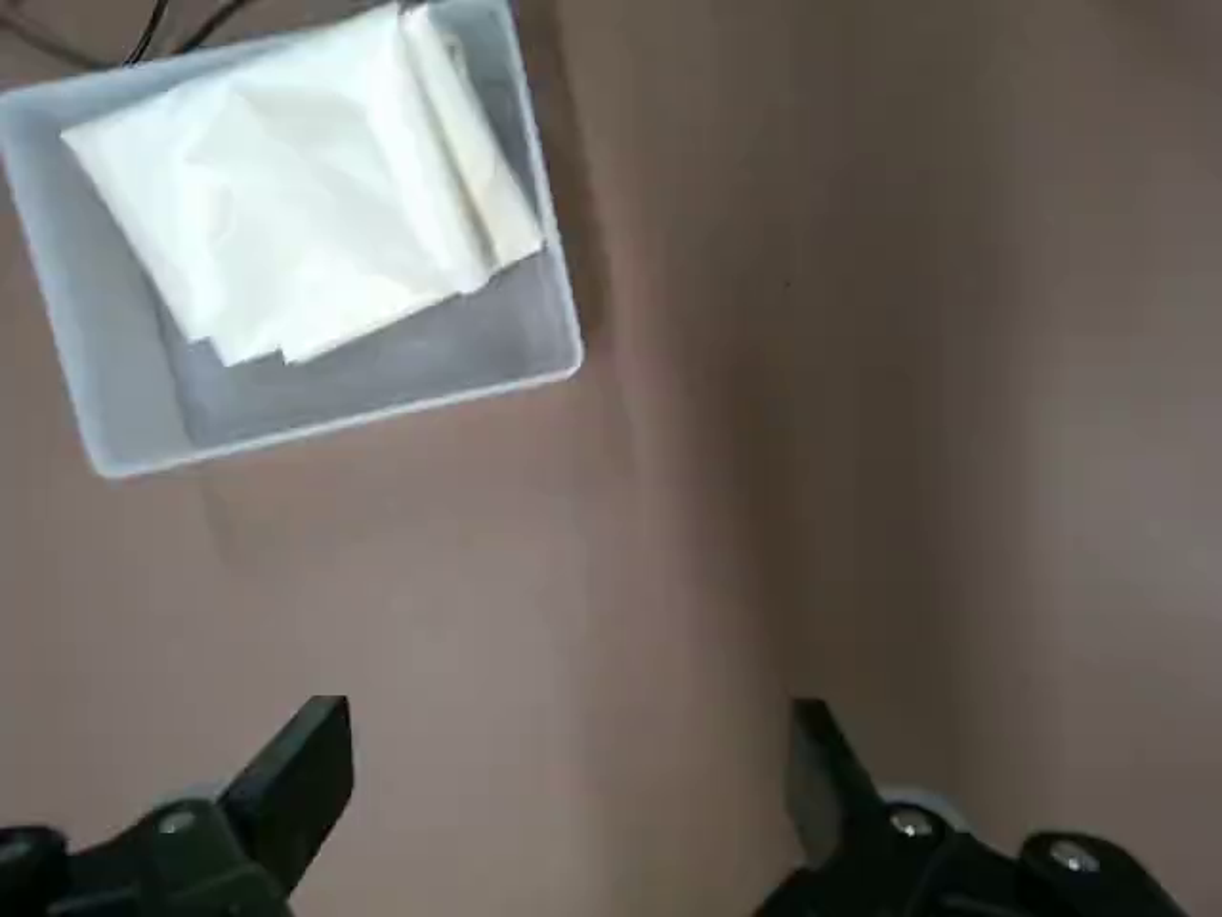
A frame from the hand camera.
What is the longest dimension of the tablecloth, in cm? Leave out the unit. 25.5
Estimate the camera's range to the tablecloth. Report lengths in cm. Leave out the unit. 48.3
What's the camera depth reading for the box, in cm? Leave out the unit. 57.2
